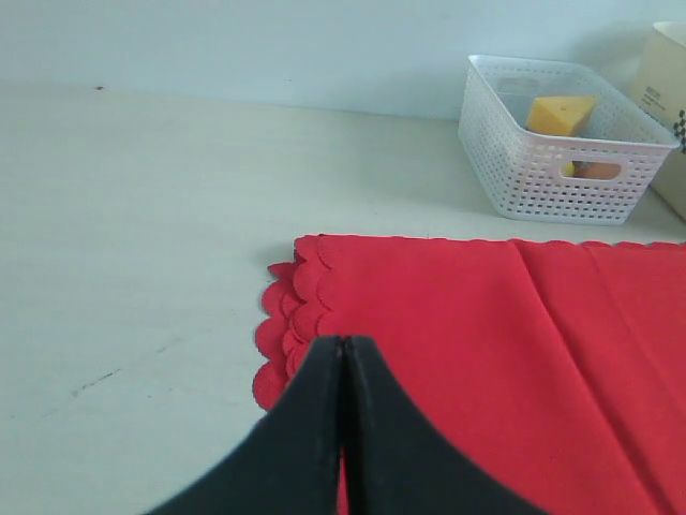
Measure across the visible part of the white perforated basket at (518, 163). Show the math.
Actual size ≈ 22.0 cm
Edges: (459, 133), (670, 151)
Size in the image = √((670 − 459)² + (151 − 133)²) = 212 px
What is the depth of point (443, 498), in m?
0.061
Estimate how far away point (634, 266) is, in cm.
44.3
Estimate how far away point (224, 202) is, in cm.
47.4
